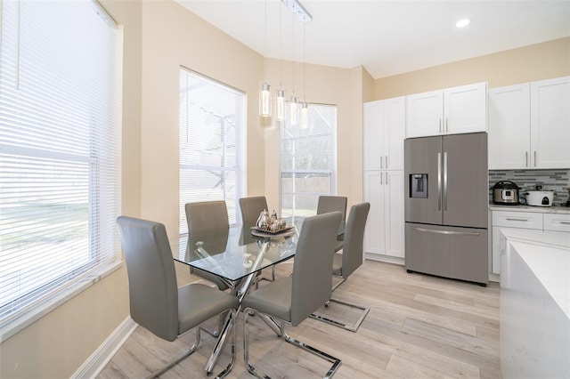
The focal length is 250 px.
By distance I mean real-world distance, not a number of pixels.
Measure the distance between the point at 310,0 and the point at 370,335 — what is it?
123 inches

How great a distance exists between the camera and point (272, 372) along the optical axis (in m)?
1.62

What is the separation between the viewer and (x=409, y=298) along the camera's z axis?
2639 millimetres

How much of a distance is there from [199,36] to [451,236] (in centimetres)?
377

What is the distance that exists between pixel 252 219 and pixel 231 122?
1320mm

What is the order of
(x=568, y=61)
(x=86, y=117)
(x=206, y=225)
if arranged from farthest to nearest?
(x=568, y=61), (x=206, y=225), (x=86, y=117)

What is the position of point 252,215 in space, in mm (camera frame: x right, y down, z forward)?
(-386, 312, 2996)

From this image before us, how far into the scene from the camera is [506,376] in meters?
1.33

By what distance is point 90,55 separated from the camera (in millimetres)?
1708

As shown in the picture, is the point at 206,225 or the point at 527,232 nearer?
the point at 527,232

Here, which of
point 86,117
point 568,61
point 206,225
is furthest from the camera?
point 568,61

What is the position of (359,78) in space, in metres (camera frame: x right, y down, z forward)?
(1.13, -1.69, 3.84)

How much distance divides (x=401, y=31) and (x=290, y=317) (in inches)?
131

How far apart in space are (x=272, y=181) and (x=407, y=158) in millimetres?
1874

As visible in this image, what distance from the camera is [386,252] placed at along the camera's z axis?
12.2ft

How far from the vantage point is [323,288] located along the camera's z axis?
1630 millimetres

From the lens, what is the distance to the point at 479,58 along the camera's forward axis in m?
3.52

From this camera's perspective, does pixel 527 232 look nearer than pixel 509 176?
Yes

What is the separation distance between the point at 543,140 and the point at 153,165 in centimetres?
430

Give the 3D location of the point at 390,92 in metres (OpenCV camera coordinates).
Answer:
(1.75, -1.62, 4.18)

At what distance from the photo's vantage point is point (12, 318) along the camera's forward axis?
1.12 meters

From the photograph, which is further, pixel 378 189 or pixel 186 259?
pixel 378 189

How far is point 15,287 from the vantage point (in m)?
1.17
